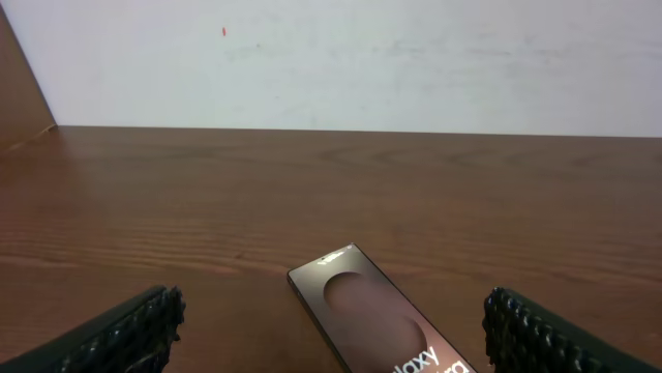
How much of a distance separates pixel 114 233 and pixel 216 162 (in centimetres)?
18.0

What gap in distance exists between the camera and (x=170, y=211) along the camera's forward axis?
40.4 cm

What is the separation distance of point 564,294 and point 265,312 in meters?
0.269

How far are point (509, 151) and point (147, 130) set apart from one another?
0.637 m

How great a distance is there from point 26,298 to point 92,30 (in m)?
0.454

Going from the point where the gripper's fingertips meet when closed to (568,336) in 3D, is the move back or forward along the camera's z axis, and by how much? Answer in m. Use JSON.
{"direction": "back", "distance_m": 0.027}

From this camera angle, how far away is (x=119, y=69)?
57.6 cm

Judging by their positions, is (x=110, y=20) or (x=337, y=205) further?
(x=110, y=20)

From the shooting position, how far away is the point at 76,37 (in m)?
0.552

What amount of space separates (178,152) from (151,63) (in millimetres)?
171

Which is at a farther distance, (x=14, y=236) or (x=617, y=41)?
(x=617, y=41)

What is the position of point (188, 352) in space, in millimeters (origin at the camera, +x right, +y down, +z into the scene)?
(-110, 126, 253)

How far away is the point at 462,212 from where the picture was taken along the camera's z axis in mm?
408

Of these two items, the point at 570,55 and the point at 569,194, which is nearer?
the point at 569,194

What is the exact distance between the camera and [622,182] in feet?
1.544

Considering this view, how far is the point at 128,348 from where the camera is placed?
0.255ft

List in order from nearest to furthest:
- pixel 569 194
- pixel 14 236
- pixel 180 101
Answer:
pixel 14 236
pixel 569 194
pixel 180 101

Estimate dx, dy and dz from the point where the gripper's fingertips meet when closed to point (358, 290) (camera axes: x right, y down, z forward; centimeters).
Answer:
(2.2, 5.7, 19.9)

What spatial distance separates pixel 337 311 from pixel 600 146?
22.43 inches

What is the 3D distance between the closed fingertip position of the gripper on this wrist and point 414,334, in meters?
0.193

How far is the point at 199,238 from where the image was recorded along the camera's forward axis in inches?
14.27

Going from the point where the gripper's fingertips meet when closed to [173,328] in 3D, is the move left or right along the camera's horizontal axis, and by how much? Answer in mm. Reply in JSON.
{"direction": "left", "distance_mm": 46}

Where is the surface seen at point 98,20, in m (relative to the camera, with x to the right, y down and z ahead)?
(-0.381, -0.269, 0.538)

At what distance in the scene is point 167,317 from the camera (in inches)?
3.73

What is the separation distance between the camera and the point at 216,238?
1.190 feet

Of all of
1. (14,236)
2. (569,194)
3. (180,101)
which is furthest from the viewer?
(180,101)

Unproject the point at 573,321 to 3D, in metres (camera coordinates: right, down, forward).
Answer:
(0.201, 0.113, 0.280)
